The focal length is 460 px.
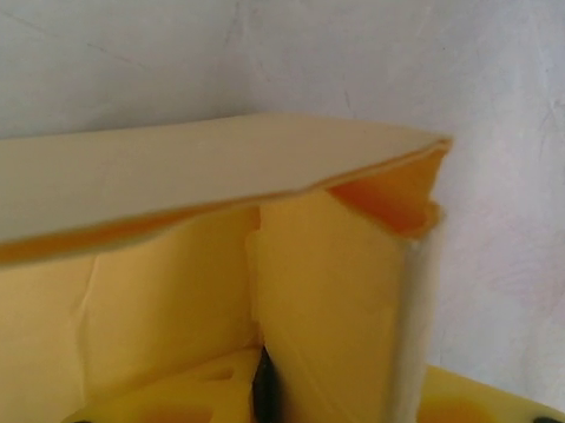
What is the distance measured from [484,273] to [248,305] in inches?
2.80

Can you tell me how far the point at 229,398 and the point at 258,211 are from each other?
0.030 meters

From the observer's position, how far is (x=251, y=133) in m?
0.069

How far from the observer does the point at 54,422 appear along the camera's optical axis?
0.078 meters

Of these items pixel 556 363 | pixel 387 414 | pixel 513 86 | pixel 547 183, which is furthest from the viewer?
pixel 556 363

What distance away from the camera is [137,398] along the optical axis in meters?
0.071

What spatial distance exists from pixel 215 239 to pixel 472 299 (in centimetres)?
8.0

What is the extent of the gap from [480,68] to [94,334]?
3.55 inches

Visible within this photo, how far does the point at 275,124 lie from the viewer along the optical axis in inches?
2.87

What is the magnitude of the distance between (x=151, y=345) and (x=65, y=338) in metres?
0.014

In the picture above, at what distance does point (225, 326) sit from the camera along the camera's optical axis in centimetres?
8.7

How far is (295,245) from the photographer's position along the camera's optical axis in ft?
0.219

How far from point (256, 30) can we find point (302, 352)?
4.9 cm

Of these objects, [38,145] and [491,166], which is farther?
[491,166]

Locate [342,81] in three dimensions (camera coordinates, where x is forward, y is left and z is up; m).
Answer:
(0.081, -0.011, 0.023)

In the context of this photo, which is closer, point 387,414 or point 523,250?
point 387,414

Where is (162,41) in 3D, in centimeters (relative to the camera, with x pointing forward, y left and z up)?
(6.4, 1.7, 2.4)

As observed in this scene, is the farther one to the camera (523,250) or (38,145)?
(523,250)

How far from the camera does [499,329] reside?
13.8cm

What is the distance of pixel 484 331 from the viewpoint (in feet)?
0.440

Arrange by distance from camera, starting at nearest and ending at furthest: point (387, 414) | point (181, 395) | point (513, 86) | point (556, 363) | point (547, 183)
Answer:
point (387, 414), point (181, 395), point (513, 86), point (547, 183), point (556, 363)

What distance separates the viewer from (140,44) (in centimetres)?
6.3

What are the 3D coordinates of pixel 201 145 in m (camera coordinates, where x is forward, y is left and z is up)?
(0.065, 0.011, 0.009)
